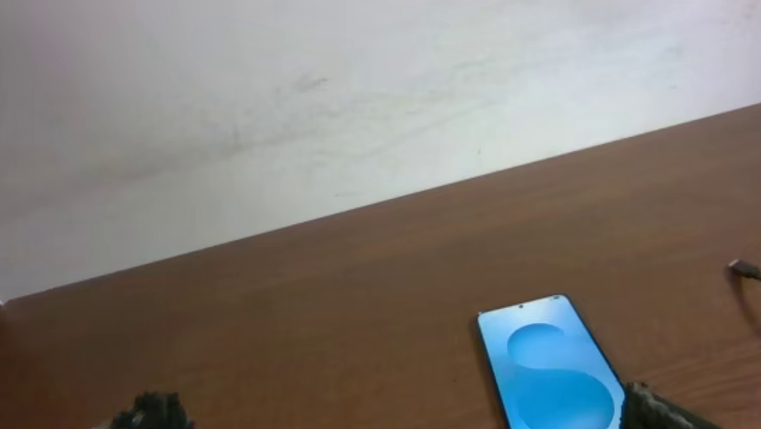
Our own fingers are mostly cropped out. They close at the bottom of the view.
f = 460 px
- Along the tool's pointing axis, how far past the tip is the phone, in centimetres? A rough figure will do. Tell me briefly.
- 16 centimetres ahead.
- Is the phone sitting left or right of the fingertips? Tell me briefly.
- Going by the photo, right.
